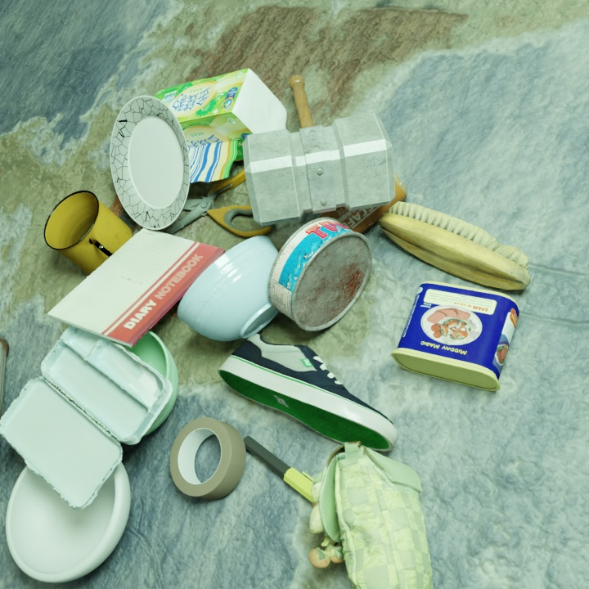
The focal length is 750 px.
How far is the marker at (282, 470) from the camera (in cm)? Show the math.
Edges: (243, 437), (312, 492)
Real size across the line of sight ≈ 10.1 cm
Apparent size = √((312 − 243)² + (492 − 437)²) = 88 px
Distance from the camera = focal length × real size / apparent size = 750 × 10.1 / 88 = 86.1 cm
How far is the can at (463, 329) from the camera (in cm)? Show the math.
Edges: (406, 320), (509, 346)
Real size across the line of sight ≈ 11.5 cm
Apparent size = √((509 − 406)² + (346 − 320)²) = 106 px
Distance from the camera = focal length × real size / apparent size = 750 × 11.5 / 106 = 81.4 cm
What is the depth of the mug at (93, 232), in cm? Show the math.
Edges: (56, 204), (111, 255)
Real size across the line of sight ≈ 11.1 cm
Apparent size = √((111 − 56)² + (255 − 204)²) = 75 px
Distance from the camera = focal length × real size / apparent size = 750 × 11.1 / 75 = 111.0 cm
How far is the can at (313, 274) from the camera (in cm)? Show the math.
Edges: (353, 230), (286, 316)
Real size across the line of sight ≈ 12.9 cm
Apparent size = √((353 − 286)² + (316 − 230)²) = 109 px
Distance from the camera = focal length × real size / apparent size = 750 × 12.9 / 109 = 88.8 cm
